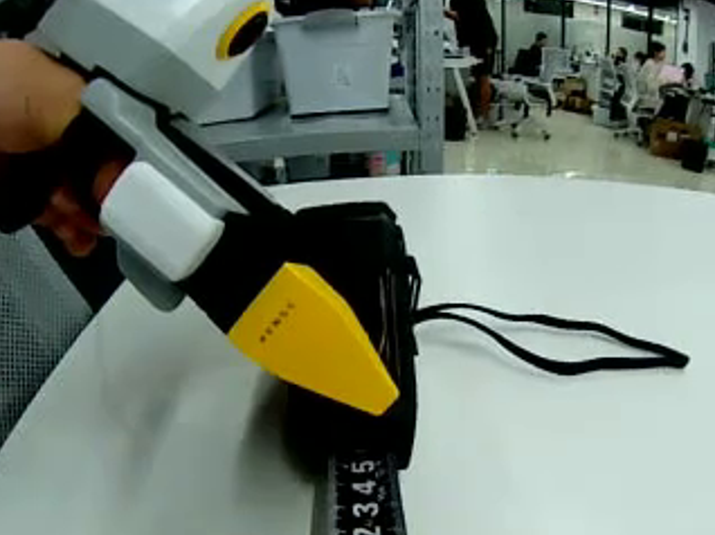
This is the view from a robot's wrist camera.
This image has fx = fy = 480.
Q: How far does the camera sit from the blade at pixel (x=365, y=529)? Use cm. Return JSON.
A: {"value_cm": 11.7}
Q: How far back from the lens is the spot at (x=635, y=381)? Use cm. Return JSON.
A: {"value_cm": 20.8}
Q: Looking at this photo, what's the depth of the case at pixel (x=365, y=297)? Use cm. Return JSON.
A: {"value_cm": 16.9}
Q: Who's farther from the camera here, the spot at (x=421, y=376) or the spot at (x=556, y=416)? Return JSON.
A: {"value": "spot at (x=421, y=376)"}
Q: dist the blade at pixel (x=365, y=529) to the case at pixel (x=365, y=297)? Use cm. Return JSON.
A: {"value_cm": 8.0}
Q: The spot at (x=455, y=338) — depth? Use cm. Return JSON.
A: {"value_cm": 25.0}
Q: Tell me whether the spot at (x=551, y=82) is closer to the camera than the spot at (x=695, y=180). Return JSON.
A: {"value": false}
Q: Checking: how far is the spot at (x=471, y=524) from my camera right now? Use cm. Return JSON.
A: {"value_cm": 14.8}
